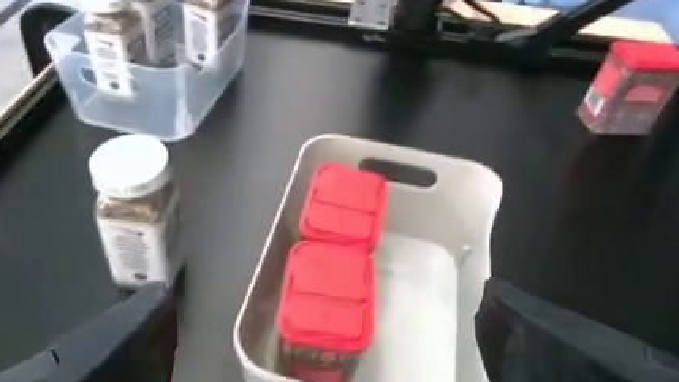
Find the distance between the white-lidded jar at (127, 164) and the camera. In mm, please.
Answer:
297 millimetres
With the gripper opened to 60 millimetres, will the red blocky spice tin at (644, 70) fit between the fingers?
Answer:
no
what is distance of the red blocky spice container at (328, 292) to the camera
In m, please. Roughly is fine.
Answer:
0.27 metres
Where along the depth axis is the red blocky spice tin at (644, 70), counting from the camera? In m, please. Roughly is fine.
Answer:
0.49 metres
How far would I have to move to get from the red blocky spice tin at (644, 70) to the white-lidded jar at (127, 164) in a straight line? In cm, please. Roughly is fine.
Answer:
49 centimetres
